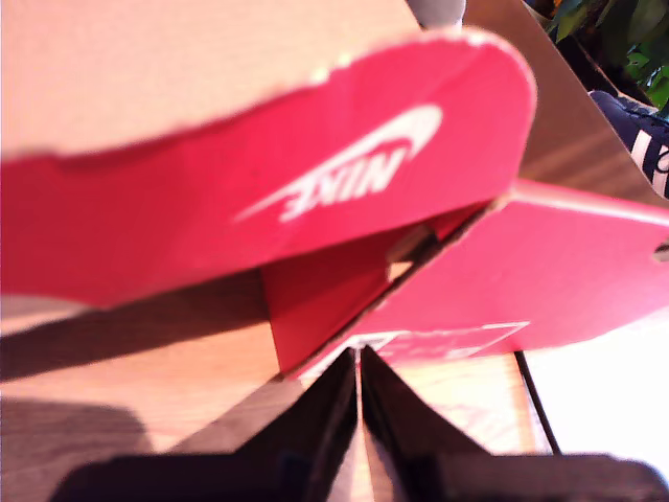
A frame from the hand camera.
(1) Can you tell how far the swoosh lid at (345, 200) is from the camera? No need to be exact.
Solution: The depth is 75 millimetres.
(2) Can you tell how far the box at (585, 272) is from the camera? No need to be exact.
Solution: The depth is 158 millimetres.
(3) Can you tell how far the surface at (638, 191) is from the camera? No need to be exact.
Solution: The depth is 258 millimetres.
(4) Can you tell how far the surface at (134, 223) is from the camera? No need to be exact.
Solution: The depth is 62 millimetres.
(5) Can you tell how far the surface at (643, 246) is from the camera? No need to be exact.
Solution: The depth is 152 millimetres.
